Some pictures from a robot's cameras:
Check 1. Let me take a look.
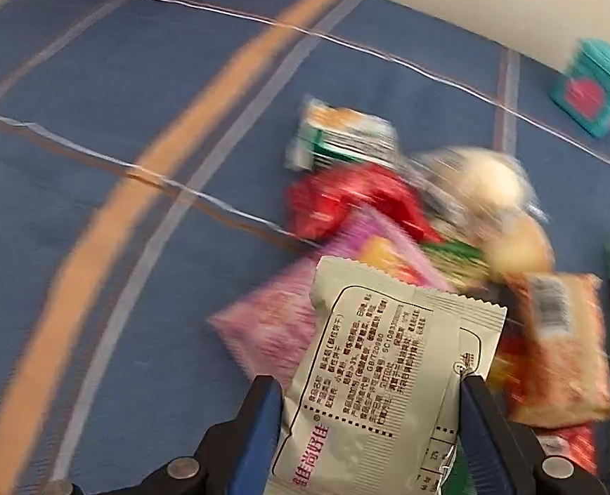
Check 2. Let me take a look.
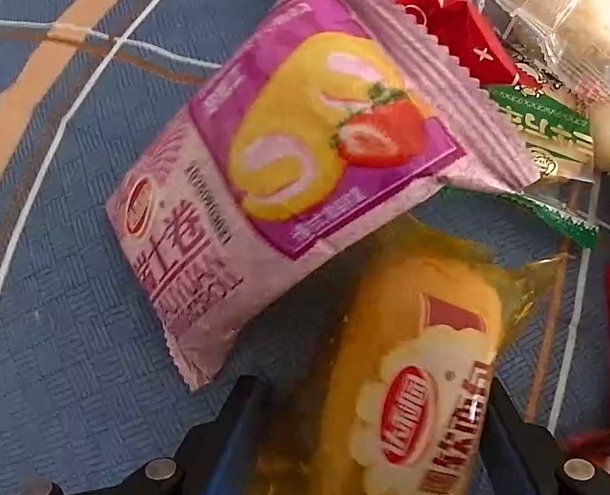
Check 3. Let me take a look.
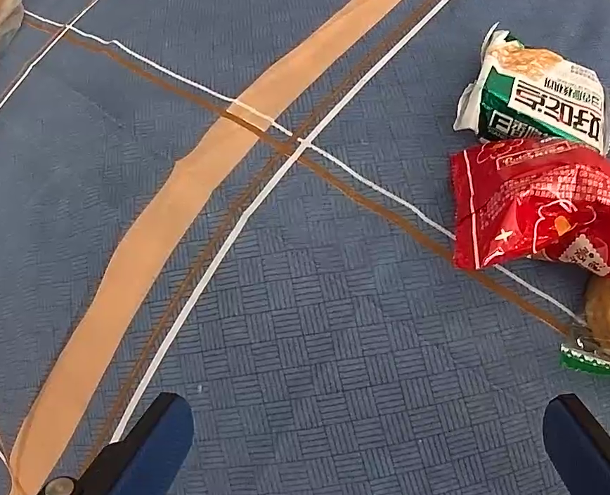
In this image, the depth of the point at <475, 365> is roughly 0.14 m.
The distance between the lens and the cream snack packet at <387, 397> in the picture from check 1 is 0.11 m.
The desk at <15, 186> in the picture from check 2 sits 0.14 m from the camera.
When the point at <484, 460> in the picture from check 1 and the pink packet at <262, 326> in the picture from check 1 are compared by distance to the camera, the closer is the point at <484, 460> in the picture from check 1.
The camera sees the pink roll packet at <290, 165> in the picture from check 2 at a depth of 0.08 m.
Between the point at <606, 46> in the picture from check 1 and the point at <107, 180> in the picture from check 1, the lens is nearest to the point at <107, 180> in the picture from check 1.
